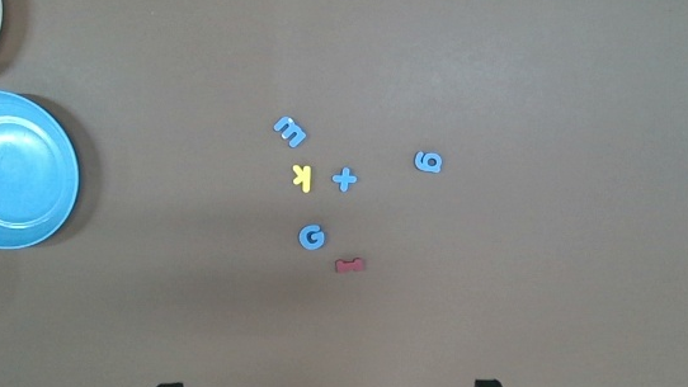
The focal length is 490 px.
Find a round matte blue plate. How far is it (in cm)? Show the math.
Pixel: (17, 177)
Endpoints: (15, 95), (15, 248)
Apparent span = 248 - 95 = 153 px
True span ≈ 19.1 cm
Depth = focal length · true span / apparent span = 490 · 19.1 / 153 = 61.2 cm
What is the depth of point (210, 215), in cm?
63.4
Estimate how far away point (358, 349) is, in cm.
66.2
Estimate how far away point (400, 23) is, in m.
0.591
